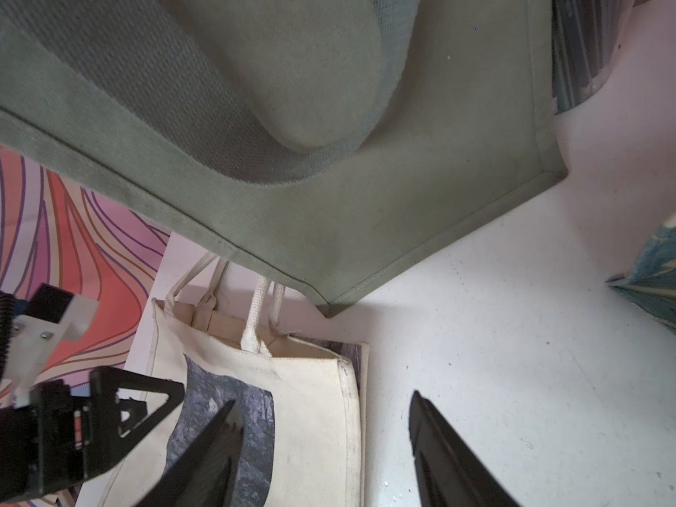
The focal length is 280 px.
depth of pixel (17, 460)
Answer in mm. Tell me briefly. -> From the viewpoint of this photo, pixel (17, 460) is 180 mm away.
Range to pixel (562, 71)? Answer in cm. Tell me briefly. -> Pixel (562, 71) appears at a camera distance of 22.7 cm.
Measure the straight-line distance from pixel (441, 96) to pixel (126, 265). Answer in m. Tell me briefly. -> The distance separating pixel (441, 96) and pixel (126, 265) is roughly 0.592 m.
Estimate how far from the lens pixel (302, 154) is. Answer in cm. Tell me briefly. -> The camera is separated from pixel (302, 154) by 15.2 cm.
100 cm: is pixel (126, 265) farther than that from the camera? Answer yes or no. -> No.
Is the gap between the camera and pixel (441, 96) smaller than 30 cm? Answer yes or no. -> Yes.
